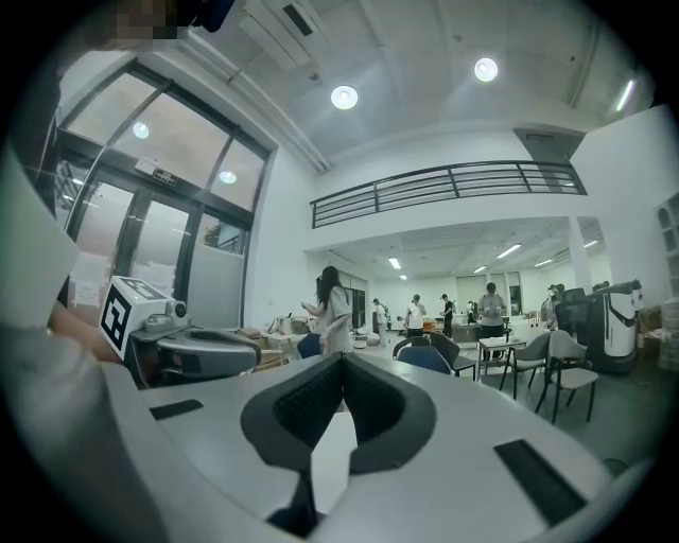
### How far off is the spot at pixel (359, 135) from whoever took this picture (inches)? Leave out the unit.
135.3

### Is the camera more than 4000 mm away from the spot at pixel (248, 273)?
no

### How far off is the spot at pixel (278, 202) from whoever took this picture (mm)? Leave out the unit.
3157

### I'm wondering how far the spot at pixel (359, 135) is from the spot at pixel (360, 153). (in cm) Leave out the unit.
52.1

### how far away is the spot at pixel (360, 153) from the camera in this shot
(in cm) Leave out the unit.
389.4

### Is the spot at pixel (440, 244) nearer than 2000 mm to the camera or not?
no

